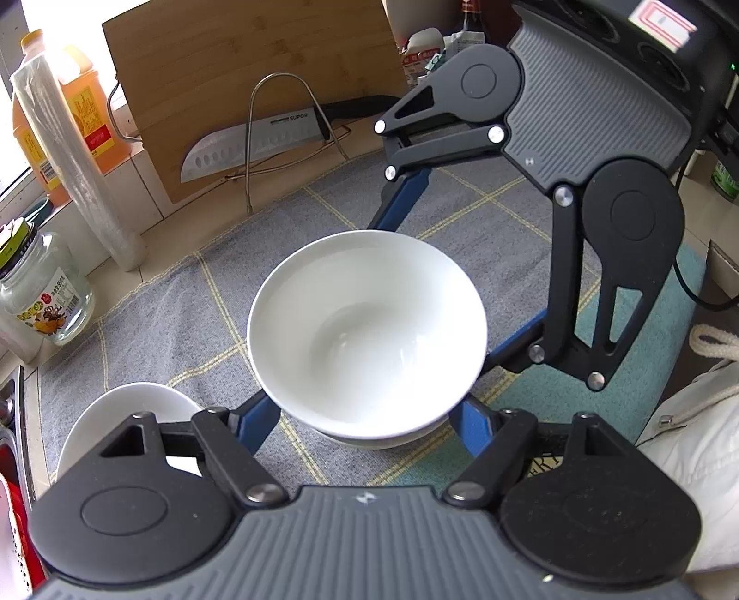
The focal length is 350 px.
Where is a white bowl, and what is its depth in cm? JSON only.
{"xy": [368, 327], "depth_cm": 18.4}
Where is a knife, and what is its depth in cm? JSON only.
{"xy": [219, 151], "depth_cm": 33.2}
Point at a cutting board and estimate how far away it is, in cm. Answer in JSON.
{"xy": [190, 61], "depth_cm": 26.8}
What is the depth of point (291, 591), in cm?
3.5
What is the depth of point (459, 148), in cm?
13.7
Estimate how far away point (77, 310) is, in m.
0.308
